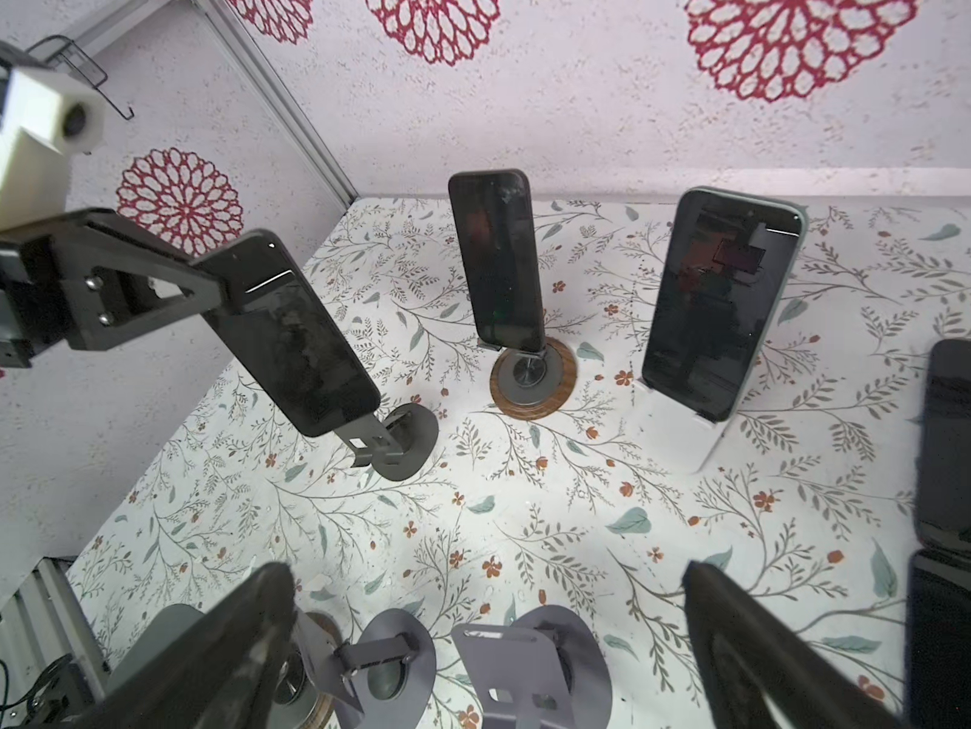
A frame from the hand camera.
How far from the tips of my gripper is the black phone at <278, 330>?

24.6 centimeters

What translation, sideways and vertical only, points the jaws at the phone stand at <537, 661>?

right: 2.6 centimeters, down: 14.8 centimeters

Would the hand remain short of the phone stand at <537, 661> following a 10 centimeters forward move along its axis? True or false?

false

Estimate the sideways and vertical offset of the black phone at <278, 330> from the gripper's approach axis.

left: 14.4 centimeters, down: 2.6 centimeters

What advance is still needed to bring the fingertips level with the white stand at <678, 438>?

20.9 centimeters

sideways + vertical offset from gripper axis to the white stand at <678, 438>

right: 15.9 centimeters, down: 12.4 centimeters

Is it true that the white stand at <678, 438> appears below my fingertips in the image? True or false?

false

